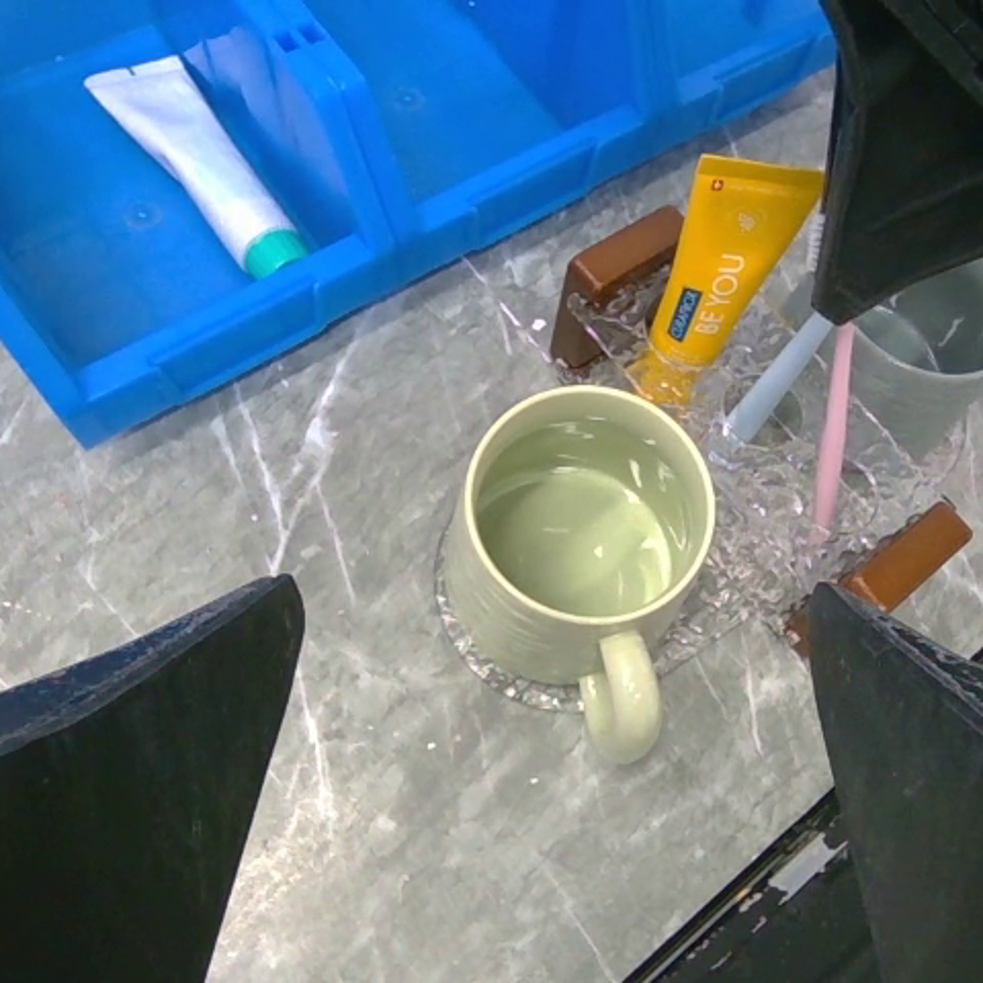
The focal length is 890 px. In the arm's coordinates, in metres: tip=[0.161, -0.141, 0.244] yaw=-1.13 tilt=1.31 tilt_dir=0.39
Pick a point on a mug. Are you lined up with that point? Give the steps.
Mug: at (586, 500)
Spot straight below the gripper: (480, 771)
Error right in the image ≈ 0.040 m
Error up in the image ≈ 0.116 m
Image right, in the arm's axes = (cos(yaw), sin(yaw)) = (cos(-1.13), sin(-1.13)) = (0.427, -0.904)
Image up, in the arm's axes = (-sin(yaw), cos(yaw)) = (0.904, 0.427)
Move = error right · image right + error up · image up = 0.040 · (0.427, -0.904) + 0.116 · (0.904, 0.427) = (0.122, 0.013) m
New position = tip + move = (0.161, -0.141) + (0.122, 0.013) = (0.283, -0.128) m
Length of the move = √(0.122² + 0.013²) = 0.123 m
Lined up (within 0.02 m)? 0.123 ≥ 0.02, so no
